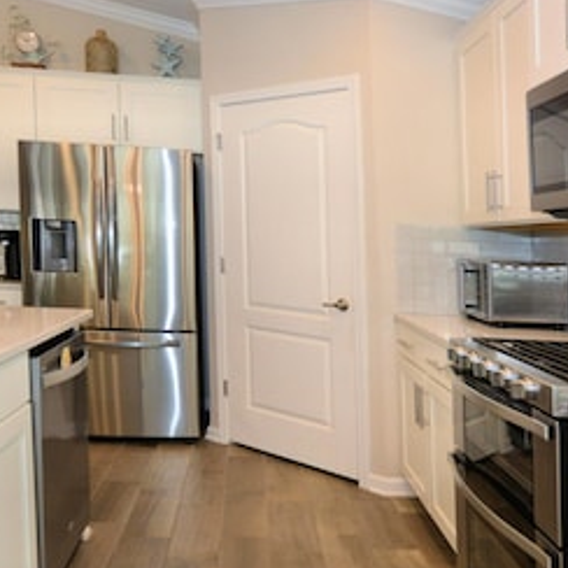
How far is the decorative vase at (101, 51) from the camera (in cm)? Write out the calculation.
Opposite edges: (100, 28), (100, 73)
True size ≈ 28.5 cm
Size in the image = 73 - 28 = 45 px
Focal length ≈ 840 px
Depth = focal length × true size / size in the image = 840 × 28.5 / 45 = 532.0 cm
